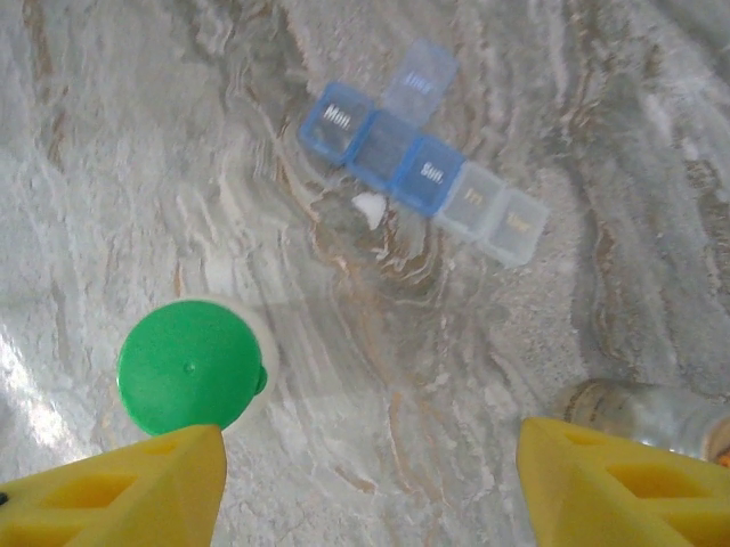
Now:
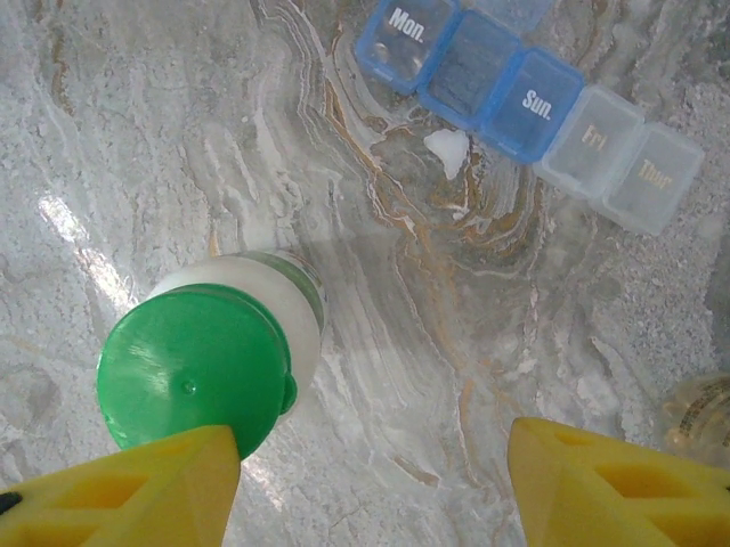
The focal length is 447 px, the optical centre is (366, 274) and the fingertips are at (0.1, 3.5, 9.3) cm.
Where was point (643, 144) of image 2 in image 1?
[507, 202]
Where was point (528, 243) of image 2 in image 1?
[435, 278]
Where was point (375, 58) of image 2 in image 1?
[314, 139]
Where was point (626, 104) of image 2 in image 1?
[493, 175]
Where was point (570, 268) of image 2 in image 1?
[469, 297]
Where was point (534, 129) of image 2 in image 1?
[431, 190]
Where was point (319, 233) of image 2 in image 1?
[269, 269]
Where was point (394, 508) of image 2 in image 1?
[336, 518]
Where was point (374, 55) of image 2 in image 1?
[313, 137]
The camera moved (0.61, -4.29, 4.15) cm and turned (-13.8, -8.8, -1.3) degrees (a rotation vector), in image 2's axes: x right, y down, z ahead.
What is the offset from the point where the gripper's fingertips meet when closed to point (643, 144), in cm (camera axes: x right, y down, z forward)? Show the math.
In image 1: (507, 202)
Lens distortion: small
Without the rotation = (507, 202) rotated by (13.8, 8.8, 1.3) degrees = (605, 80)
Parallax in y = 80 - 144 = -64 px
Pixels from centre = 80 - 274 = -194 px
Depth = (focal length × move down - pixels from centre × move ahead) / parallax = (447 × (-4.29) - (-194) × 4.15) / (-64) = (-1917.63 - (-805.1)) / (-64) = -1112.53 / (-64) = 17.4 cm
Right of the camera ≈ 10.9 cm
Down from the camera ≈ -5.2 cm
From the fingertips = (right, down, depth) - fingertips = (10.9, -5.2, 17.4) - (0.1, 3.5, 9.3) = (10.8, -8.7, 8.1) cm
If I closed now, would that point be between the fingertips? no
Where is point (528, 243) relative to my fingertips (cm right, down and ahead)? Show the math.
In image 1: (435, 278)
Lens distortion: small
Without the rotation = (435, 278) rotated by (13.8, 8.8, 1.3) degrees = (512, 169)
Parallax in y = 169 - 243 = -74 px
Pixels from centre = 169 - 274 = -105 px
Depth = (focal length × move down - pixels from centre × move ahead) / parallax = (447 × (-4.29) - (-105) × 4.15) / (-74) = (-1917.63 - (-435.75)) / (-74) = -1481.88 / (-74) = 20.0 cm
Right of the camera = (x - centre x) × depth / focal length = (528 - 366) × 20.0 / 447 = 7.2 cm
Down from the camera = (y - centre y) × depth / focal length = (243 - 274) × 20.0 / 447 = -1.4 cm
From the fingertips = (right, down, depth) - fingertips = (7.2, -1.4, 20.0) - (0.1, 3.5, 9.3) = (7.1, -4.9, 10.7) cm
If I closed now, would that point be between the fingertips? no
